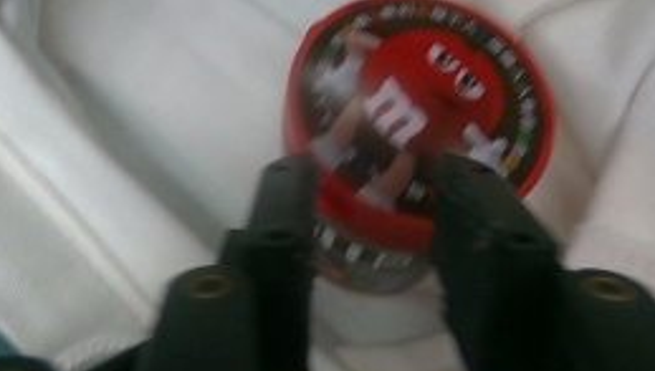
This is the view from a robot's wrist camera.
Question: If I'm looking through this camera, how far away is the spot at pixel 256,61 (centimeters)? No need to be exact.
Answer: The camera is 21 cm from the spot at pixel 256,61.

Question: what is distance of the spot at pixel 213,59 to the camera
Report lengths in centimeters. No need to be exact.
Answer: Around 21 cm.

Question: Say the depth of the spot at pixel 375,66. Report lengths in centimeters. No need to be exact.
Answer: I'd say 12 cm.

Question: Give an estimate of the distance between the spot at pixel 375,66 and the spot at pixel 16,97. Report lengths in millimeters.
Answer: Roughly 103 mm in a straight line.

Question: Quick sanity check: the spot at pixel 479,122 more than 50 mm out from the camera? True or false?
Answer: true

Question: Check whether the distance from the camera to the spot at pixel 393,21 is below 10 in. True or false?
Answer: true

